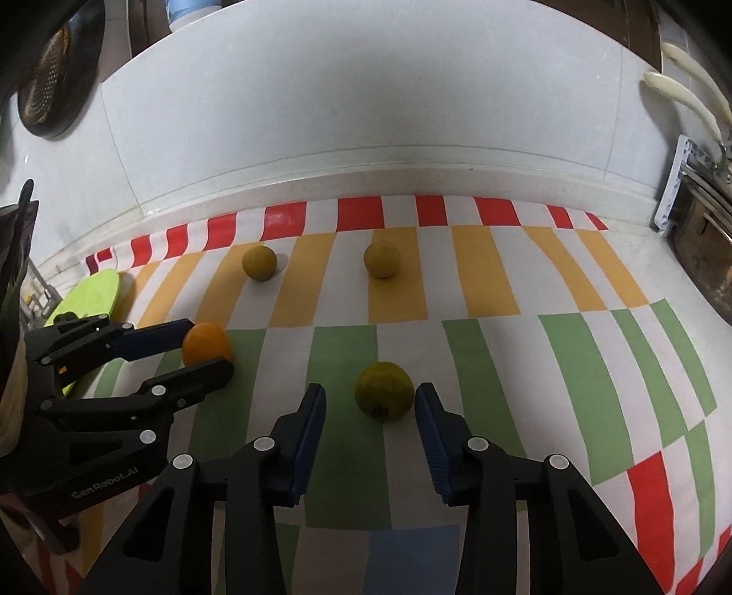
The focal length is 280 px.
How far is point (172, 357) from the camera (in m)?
0.164
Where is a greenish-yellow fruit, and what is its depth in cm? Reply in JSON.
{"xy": [383, 391], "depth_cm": 11.7}
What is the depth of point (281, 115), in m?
0.203
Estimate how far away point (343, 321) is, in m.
0.175
